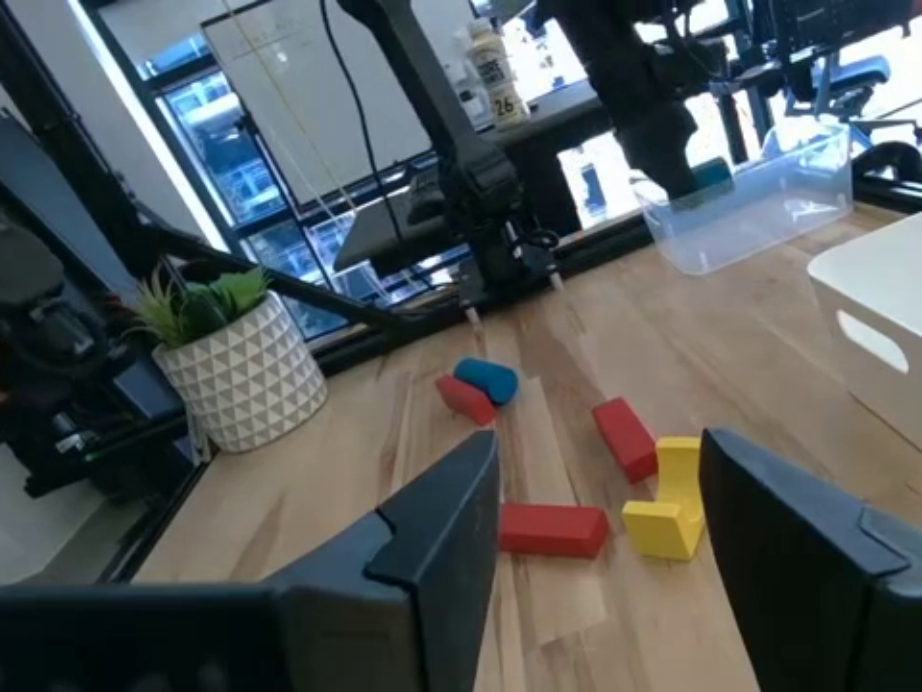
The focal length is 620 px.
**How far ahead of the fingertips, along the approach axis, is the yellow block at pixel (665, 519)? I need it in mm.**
156 mm

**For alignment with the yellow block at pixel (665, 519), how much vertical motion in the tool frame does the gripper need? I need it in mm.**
127 mm down

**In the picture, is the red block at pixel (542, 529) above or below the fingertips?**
Below

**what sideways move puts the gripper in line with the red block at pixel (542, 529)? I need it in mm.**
14 mm to the left

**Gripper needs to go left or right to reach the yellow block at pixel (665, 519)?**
Right

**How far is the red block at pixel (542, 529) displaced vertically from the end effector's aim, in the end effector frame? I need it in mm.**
161 mm down

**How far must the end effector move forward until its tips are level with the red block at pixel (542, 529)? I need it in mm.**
193 mm

